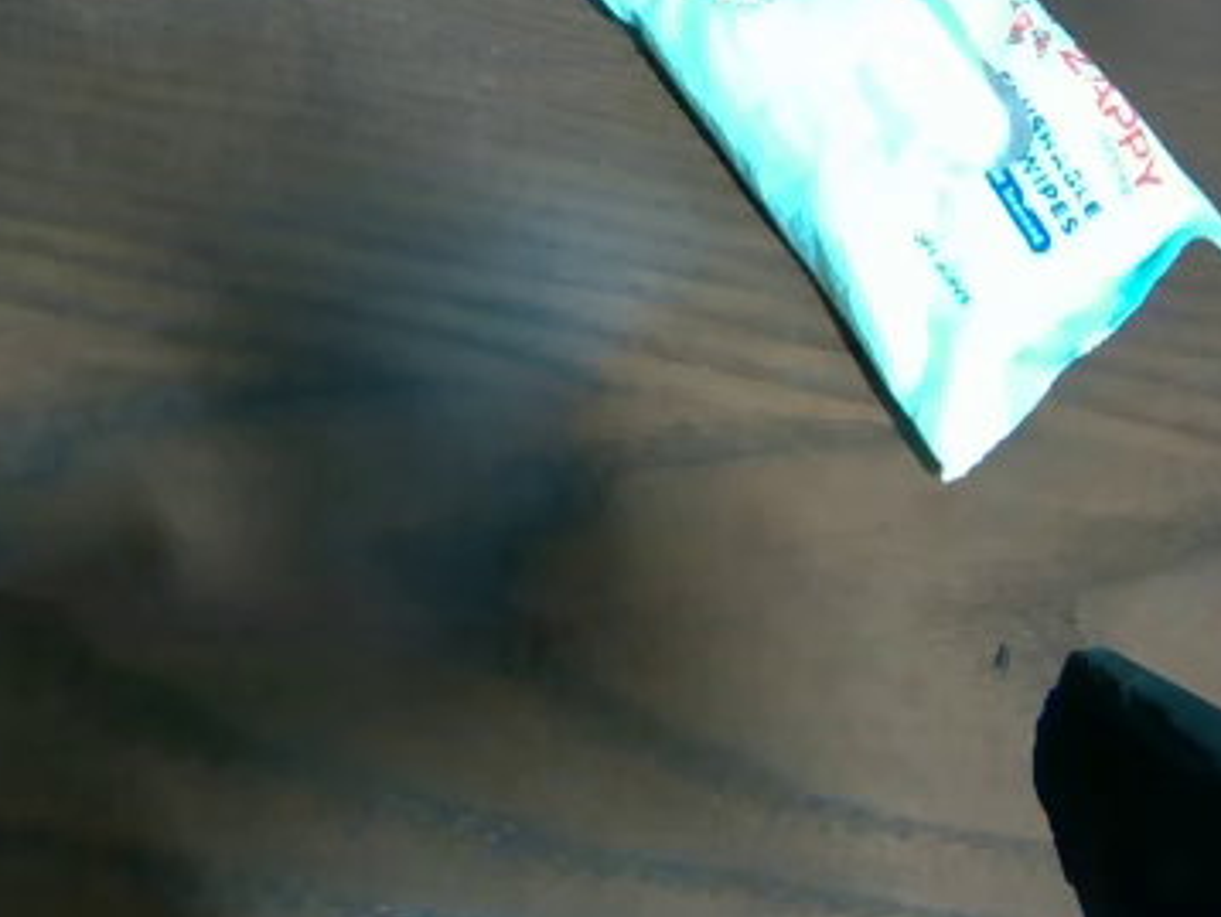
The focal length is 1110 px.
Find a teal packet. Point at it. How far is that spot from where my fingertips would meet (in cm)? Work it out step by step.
Where the fingertips would meet: pixel (488, 711), depth ≈ 9.5 cm
Teal packet: pixel (987, 209), depth ≈ 20.3 cm
Ahead = object depth − fingertip depth = 20.3 − 9.5 = 10.8 cm
Right of the fingertips ≈ 9.1 cm
Down from the fingertips ≈ -5.4 cm
Straight-line distance = √(ahead² + right² + down²) = √(10.8² + 9.1² + (-5.4)²) = 15.1 cm
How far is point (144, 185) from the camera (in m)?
0.203
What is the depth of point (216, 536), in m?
0.182
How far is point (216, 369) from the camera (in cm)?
19.3
